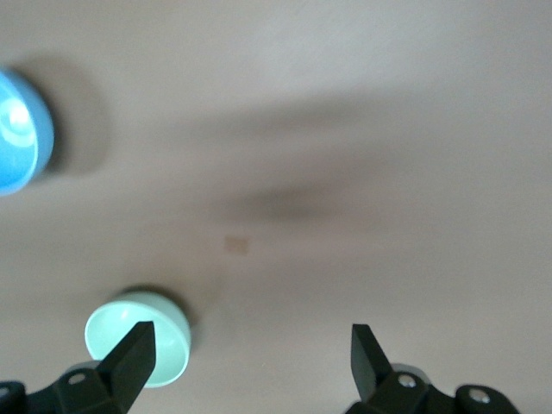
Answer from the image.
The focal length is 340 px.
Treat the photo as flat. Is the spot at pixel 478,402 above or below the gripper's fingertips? Below
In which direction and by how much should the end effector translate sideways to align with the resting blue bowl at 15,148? Left 28 centimeters
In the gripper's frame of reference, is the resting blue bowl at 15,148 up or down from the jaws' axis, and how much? Up 10 centimeters
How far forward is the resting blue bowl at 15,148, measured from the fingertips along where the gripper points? 22 centimeters
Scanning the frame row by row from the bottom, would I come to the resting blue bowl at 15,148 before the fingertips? No
